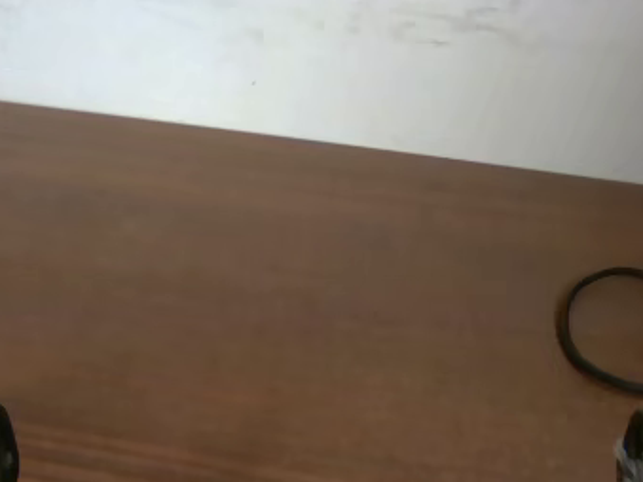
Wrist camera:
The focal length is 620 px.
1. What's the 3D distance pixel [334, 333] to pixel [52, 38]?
0.421m.
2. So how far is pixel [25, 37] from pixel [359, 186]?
0.354m.
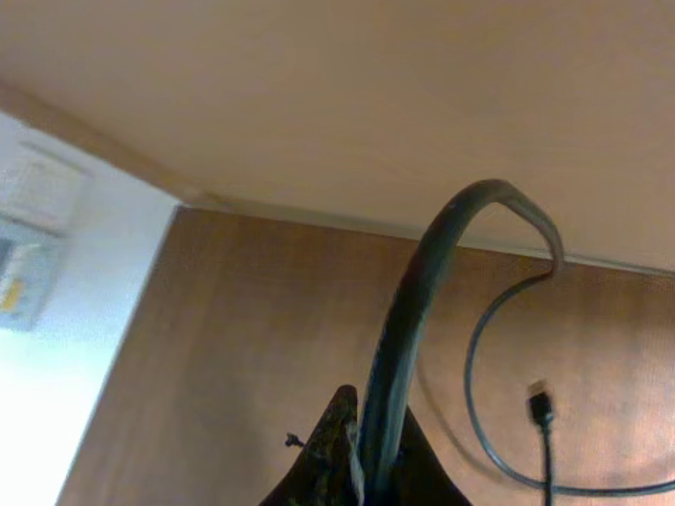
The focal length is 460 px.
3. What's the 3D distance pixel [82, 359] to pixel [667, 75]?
0.738m.
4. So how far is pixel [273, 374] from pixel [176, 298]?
0.219m.
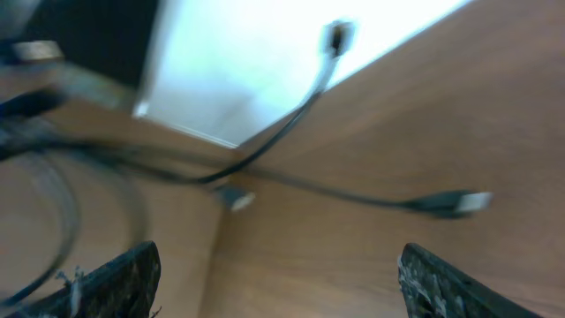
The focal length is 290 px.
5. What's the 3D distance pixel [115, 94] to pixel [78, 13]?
0.304m.
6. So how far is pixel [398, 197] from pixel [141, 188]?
0.841m.
